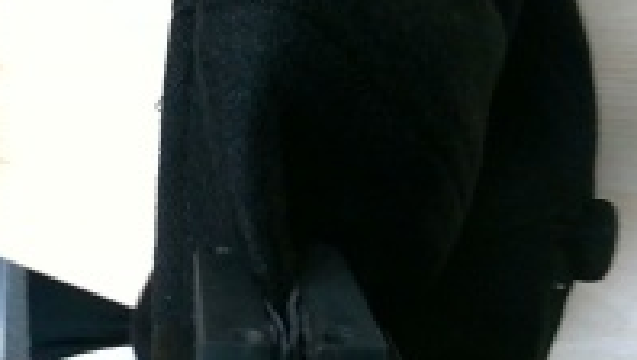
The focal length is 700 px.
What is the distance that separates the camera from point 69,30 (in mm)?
418

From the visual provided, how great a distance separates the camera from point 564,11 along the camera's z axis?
269 mm

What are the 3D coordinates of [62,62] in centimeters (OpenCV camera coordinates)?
(-15.9, -7.4, 42.4)

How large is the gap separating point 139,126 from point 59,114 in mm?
72

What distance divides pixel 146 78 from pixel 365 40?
309 mm

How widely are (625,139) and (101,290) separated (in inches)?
11.82

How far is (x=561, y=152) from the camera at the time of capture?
0.27 meters

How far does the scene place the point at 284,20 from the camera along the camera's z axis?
3.72 inches

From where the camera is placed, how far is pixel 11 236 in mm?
471

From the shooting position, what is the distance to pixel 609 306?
27.7cm

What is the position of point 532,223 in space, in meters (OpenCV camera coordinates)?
(0.074, 0.016, 0.264)

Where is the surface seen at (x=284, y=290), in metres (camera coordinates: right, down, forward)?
(-0.005, 0.015, 0.092)

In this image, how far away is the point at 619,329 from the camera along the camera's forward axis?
276 mm

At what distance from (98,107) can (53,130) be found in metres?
0.05

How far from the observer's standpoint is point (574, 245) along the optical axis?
269 mm

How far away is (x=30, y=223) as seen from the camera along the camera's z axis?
0.46 meters
